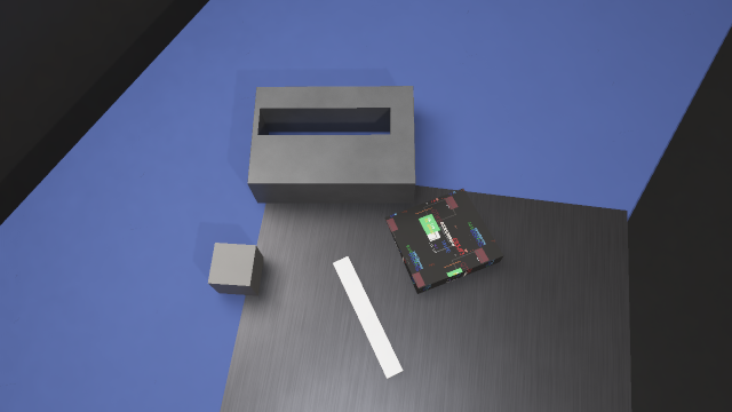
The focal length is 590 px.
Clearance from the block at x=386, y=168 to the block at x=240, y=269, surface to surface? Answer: Approximately 6 cm.
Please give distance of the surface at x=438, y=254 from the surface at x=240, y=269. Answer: Approximately 20 cm.
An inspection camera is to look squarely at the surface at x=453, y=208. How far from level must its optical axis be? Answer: Approximately 76°.
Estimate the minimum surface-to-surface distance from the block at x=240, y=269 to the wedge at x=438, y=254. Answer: Approximately 14 cm.
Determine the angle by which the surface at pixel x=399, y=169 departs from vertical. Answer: Approximately 90°.
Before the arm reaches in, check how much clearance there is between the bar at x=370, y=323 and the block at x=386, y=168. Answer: Approximately 6 cm.
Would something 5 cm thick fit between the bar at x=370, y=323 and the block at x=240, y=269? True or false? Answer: True.
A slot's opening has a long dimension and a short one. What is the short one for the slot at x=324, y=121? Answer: Approximately 3 cm.
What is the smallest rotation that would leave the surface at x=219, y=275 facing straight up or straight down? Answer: Approximately 0°.
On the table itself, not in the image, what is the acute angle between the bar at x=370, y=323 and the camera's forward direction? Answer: Approximately 21°.
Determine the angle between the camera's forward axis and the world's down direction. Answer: Approximately 22°.
